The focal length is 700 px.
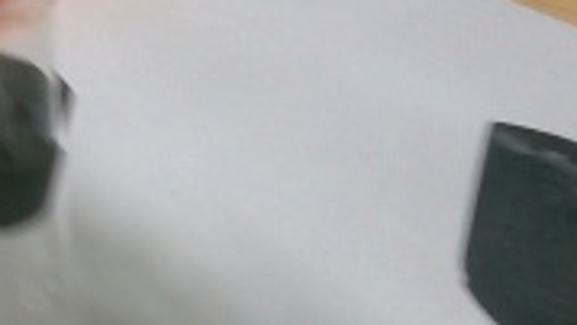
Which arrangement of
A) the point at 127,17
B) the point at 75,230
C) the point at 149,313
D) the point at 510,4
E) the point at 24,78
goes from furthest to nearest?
the point at 510,4, the point at 127,17, the point at 75,230, the point at 149,313, the point at 24,78

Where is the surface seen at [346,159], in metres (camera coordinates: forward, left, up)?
(0.334, -0.025, 0.002)

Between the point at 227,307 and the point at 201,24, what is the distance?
0.183 meters

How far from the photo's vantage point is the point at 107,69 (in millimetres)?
365

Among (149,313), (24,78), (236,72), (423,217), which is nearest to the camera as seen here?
(24,78)

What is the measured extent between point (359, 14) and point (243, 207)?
0.156 metres

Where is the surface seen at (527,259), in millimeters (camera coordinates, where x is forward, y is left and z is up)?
(87, -26, -11)

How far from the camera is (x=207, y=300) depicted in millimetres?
278

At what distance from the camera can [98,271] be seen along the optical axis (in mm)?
280

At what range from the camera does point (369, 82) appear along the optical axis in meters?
0.371

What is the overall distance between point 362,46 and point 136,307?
0.194 metres

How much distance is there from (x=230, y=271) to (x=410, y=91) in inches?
5.54

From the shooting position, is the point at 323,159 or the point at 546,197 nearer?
the point at 546,197

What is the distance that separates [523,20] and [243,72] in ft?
0.516

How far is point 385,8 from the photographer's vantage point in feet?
1.361

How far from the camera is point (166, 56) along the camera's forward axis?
0.374 metres

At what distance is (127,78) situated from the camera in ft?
1.182

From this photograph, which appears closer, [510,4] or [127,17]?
[127,17]

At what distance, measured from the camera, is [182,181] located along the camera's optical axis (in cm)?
31.7

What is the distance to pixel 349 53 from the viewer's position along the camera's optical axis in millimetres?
387

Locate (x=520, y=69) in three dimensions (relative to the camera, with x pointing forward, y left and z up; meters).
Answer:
(0.385, -0.114, 0.048)

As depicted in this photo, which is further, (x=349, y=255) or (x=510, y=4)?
(x=510, y=4)

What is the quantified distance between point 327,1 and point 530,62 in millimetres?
111
